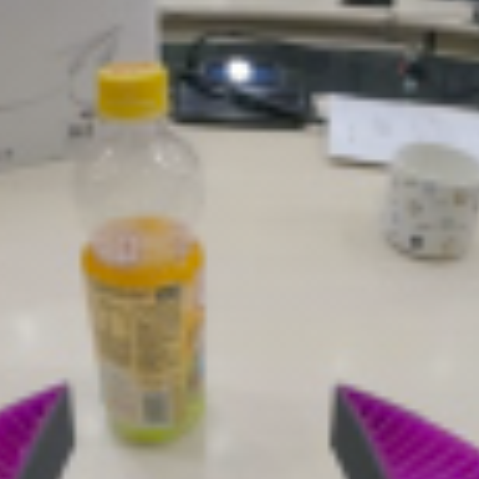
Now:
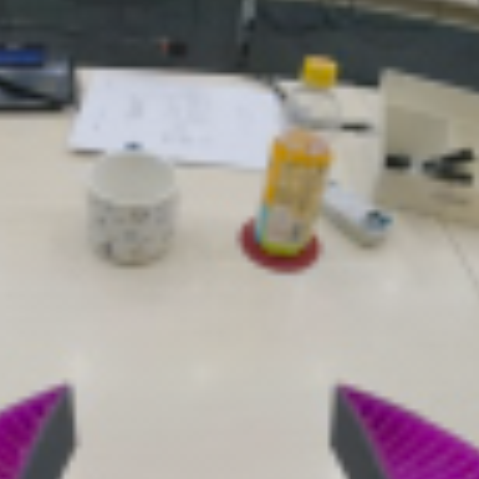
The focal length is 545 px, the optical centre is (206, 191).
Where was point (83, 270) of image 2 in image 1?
[389, 265]
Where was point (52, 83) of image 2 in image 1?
[291, 101]
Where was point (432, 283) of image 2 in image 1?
out of view
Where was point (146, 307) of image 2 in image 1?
[466, 300]
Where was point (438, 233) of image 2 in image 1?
out of view
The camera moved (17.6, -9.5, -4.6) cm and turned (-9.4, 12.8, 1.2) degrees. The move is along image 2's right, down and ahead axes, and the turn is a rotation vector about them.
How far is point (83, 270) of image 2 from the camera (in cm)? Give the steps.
Same point in image 1: (389, 265)
Lens distortion: too large to triangulate
Depth ≈ 53.3 cm
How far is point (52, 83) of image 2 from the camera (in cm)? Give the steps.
Same point in image 1: (291, 101)
Lens distortion: too large to triangulate
Depth ≈ 78.7 cm
